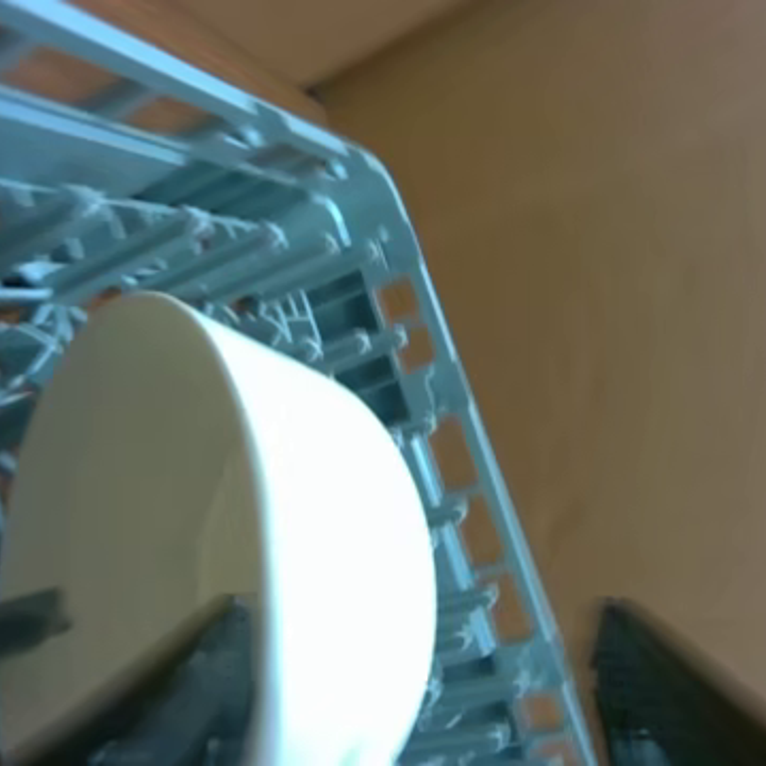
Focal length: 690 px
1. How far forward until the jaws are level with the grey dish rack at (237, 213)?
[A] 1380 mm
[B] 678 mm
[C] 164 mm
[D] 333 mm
[D]
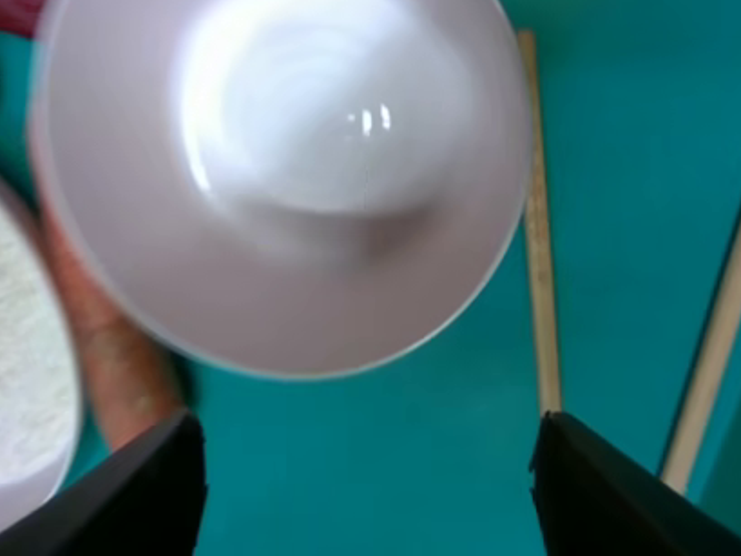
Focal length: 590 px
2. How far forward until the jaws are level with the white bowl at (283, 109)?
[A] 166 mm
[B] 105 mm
[B]
